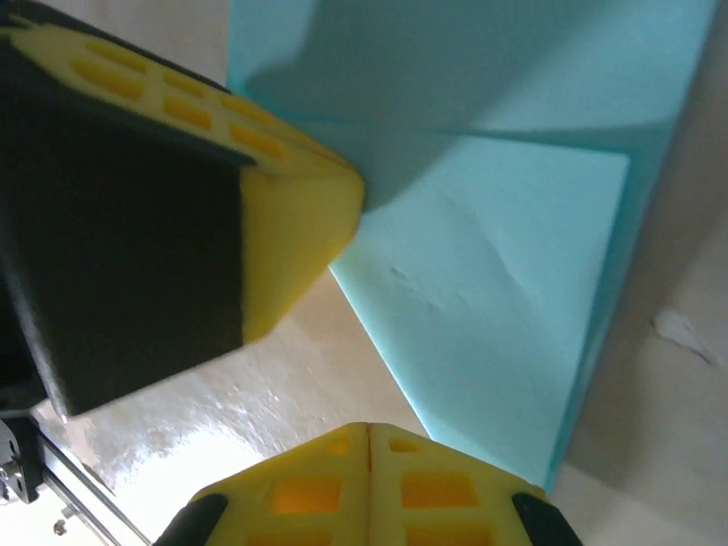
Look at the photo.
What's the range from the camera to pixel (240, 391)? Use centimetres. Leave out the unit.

15.0

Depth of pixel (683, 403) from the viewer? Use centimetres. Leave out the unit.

8.0

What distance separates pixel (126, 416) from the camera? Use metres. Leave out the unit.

0.202

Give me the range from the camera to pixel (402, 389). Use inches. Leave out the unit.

4.5

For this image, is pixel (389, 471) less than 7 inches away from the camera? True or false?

true

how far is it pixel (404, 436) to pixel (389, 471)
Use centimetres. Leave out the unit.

1.3

